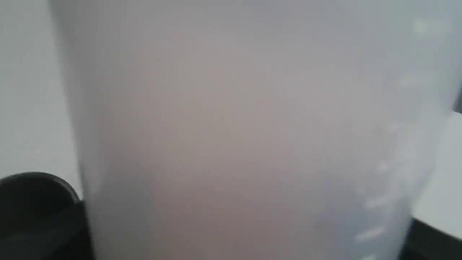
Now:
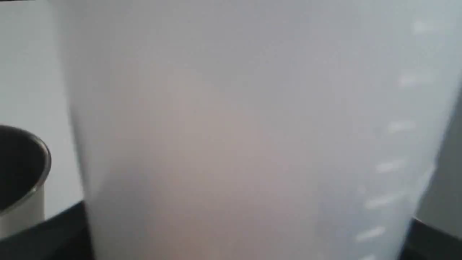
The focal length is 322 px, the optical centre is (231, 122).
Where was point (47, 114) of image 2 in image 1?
[65, 105]
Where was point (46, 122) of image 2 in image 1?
[67, 114]
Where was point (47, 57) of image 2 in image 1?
[39, 41]
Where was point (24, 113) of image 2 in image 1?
[44, 112]
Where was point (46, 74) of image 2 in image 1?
[47, 61]
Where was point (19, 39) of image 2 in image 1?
[5, 29]
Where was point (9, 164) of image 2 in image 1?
[52, 203]
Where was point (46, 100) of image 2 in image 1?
[57, 91]
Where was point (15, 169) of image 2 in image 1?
[59, 205]
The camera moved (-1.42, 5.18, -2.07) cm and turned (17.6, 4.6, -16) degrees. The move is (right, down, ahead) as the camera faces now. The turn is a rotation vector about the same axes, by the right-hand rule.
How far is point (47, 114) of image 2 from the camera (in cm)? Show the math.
Same point in image 1: (65, 105)
Lens distortion: small
With the camera's turn undone = (65, 105) rotated by (-17.6, -4.6, 16) degrees = (27, 154)
Shift in y = 154 - 114 = 40 px
Pixels from centre = 154 - 122 = 32 px
Depth = (focal length * move down - pixels from centre * move ahead) / shift = (322 * 5.18 - 32 * (-2.07)) / 40 = (1667.96 - (-66.24)) / 40 = 1734.2 / 40 = 43.4 cm
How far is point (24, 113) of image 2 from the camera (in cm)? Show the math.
Same point in image 1: (44, 112)
Lens distortion: small
With the camera's turn undone = (44, 112) rotated by (-17.6, -4.6, 16) degrees = (2, 154)
Shift in y = 154 - 113 = 41 px
Pixels from centre = 154 - 122 = 32 px
Depth = (focal length * move down - pixels from centre * move ahead) / shift = (322 * 5.18 - 32 * (-2.07)) / 41 = (1667.96 - (-66.24)) / 41 = 1734.2 / 41 = 42.3 cm
